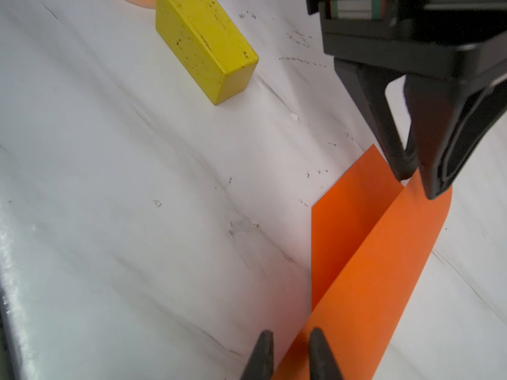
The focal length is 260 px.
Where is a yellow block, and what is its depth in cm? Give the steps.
Position in the image: (205, 39)
Edge pixels: (176, 56), (229, 16)
Size in the image = sqrt((229 - 176)^2 + (56 - 16)^2) = 66 px
Real size ≈ 4.0 cm
Depth = focal length * real size / size in the image = 260 * 4.0 / 66 = 15.8 cm
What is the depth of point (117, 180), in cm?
13.2
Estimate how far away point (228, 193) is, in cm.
15.8
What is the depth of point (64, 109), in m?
0.130
